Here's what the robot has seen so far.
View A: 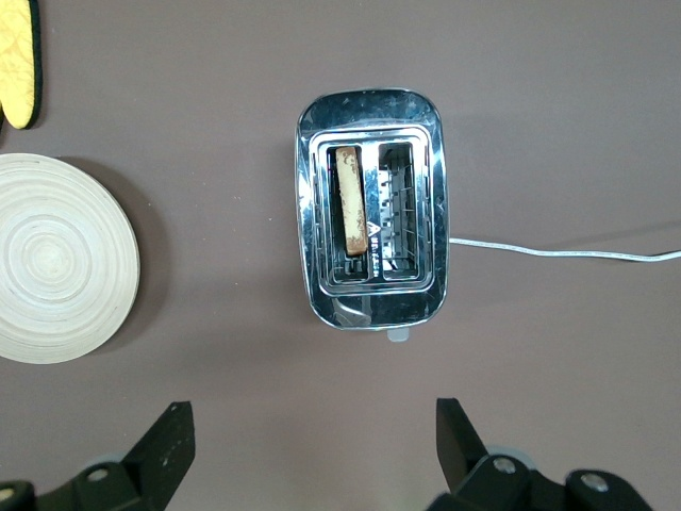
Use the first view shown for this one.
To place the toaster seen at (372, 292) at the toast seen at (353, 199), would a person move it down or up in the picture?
up

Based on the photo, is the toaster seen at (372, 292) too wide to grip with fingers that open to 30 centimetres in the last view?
no

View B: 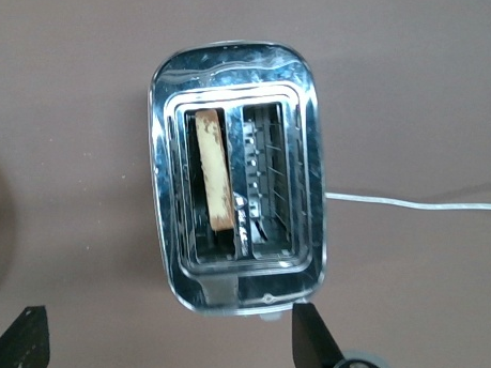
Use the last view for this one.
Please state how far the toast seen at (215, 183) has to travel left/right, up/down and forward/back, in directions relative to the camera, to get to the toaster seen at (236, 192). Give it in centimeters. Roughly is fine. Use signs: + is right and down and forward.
+2, +1, +1

